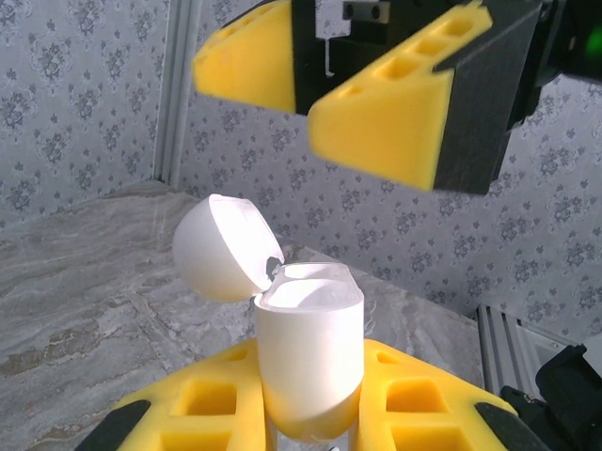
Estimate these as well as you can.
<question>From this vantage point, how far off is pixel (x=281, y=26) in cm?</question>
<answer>18.7</answer>
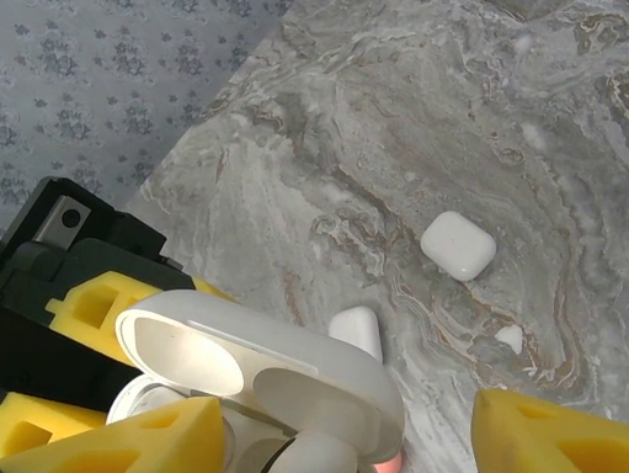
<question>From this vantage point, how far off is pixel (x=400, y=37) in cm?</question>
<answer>54.9</answer>
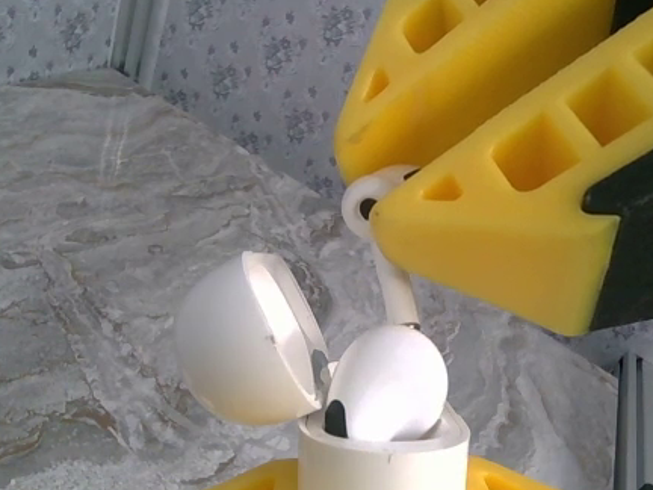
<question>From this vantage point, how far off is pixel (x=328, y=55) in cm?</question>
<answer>70.7</answer>
